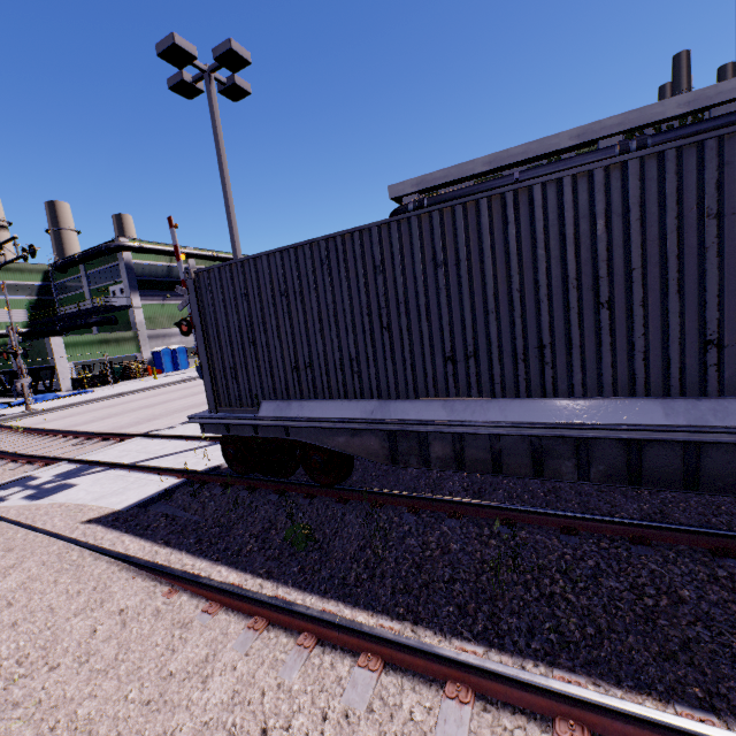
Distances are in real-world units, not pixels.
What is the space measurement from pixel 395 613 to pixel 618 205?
180 inches

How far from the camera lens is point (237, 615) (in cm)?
376

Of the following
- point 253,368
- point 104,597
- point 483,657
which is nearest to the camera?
point 483,657

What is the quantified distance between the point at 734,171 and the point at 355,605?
17.5 ft

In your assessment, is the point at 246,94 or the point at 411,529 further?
the point at 246,94

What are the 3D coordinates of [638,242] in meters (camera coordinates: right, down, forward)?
(2.65, -1.23, 3.60)

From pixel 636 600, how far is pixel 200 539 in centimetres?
531

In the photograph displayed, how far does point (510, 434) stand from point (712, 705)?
7.96 feet

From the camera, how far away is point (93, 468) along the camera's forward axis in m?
9.35

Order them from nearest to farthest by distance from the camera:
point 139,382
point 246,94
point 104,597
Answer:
point 104,597, point 246,94, point 139,382

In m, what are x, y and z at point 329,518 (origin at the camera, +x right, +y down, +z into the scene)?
(-0.58, 2.27, 5.56)

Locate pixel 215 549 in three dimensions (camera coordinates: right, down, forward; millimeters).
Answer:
(-2088, 2482, 5043)

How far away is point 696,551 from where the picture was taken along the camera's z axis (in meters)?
3.89

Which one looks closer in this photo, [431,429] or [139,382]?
[431,429]

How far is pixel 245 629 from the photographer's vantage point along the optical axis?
3541 mm

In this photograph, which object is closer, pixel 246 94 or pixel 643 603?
pixel 643 603

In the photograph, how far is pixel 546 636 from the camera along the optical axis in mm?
3158

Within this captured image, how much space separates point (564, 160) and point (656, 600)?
19.4 meters

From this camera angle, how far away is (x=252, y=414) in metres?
6.43

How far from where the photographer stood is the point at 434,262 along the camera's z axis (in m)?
4.58

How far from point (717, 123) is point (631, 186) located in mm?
17788

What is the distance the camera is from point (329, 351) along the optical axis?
5551 millimetres

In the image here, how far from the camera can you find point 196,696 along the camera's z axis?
297 centimetres
